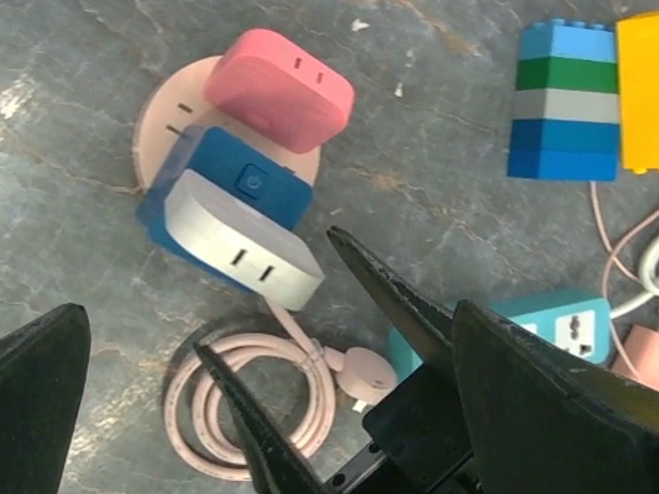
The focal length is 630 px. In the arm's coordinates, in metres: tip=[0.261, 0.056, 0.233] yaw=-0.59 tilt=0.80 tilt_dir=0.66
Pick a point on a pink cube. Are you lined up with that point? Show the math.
Pink cube: at (279, 86)
Going straight down, the gripper lands at: (196, 262)
Error right in the picture ~ 0.054 m
Error up in the picture ~ 0.070 m
Picture right, in the arm's axes = (cos(yaw), sin(yaw)) = (cos(-0.59), sin(-0.59)) = (0.831, -0.556)
Picture up, in the arm's axes = (-sin(yaw), cos(yaw)) = (0.556, 0.831)
Move = error right * picture right + error up * picture up = 0.054 * (0.831, -0.556) + 0.070 * (0.556, 0.831) = (0.084, 0.028) m
Target = tip + move = (0.261, 0.056) + (0.084, 0.028) = (0.345, 0.084) m
Length of the move = sqrt(0.084**2 + 0.028**2) = 0.089 m
Lined up (within 0.02 m)? 0.089 >= 0.02, so no
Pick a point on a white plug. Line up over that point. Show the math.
White plug: at (243, 231)
Going straight down, the gripper lands at: (196, 262)
Error right in the picture ~ 0.017 m
Error up in the picture ~ 0.010 m
Picture right, in the arm's axes = (cos(yaw), sin(yaw)) = (cos(-0.59), sin(-0.59)) = (0.831, -0.556)
Picture up, in the arm's axes = (-sin(yaw), cos(yaw)) = (0.556, 0.831)
Move = error right * picture right + error up * picture up = 0.017 * (0.831, -0.556) + 0.010 * (0.556, 0.831) = (0.020, -0.001) m
Target = tip + move = (0.261, 0.056) + (0.020, -0.001) = (0.281, 0.055) m
Length of the move = sqrt(0.020**2 + (-0.001)**2) = 0.02002 m
Lined up before the move (within 0.02 m)? 0.02002 >= 0.02, so no
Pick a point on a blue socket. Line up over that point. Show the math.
Blue socket: at (244, 180)
Going straight down, the gripper lands at: (196, 262)
Error right in the picture ~ 0.033 m
Error up in the picture ~ 0.027 m
Picture right, in the arm's axes = (cos(yaw), sin(yaw)) = (cos(-0.59), sin(-0.59)) = (0.831, -0.556)
Picture up, in the arm's axes = (-sin(yaw), cos(yaw)) = (0.556, 0.831)
Move = error right * picture right + error up * picture up = 0.033 * (0.831, -0.556) + 0.027 * (0.556, 0.831) = (0.042, 0.004) m
Target = tip + move = (0.261, 0.056) + (0.042, 0.004) = (0.303, 0.060) m
Length of the move = sqrt(0.042**2 + 0.004**2) = 0.042 m
Lined up before the move (within 0.02 m)? 0.042 >= 0.02, so no
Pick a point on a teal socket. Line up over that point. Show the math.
Teal socket: at (576, 322)
Going straight down, the gripper lands at: (196, 262)
Error right in the picture ~ 0.286 m
Error up in the picture ~ -0.077 m
Picture right, in the arm's axes = (cos(yaw), sin(yaw)) = (cos(-0.59), sin(-0.59)) = (0.831, -0.556)
Picture up, in the arm's axes = (-sin(yaw), cos(yaw)) = (0.556, 0.831)
Move = error right * picture right + error up * picture up = 0.286 * (0.831, -0.556) + (-0.077) * (0.556, 0.831) = (0.195, -0.223) m
Target = tip + move = (0.261, 0.056) + (0.195, -0.223) = (0.456, -0.167) m
Length of the move = sqrt(0.195**2 + (-0.223)**2) = 0.296 m
Lined up before the move (within 0.02 m)? 0.296 >= 0.02, so no
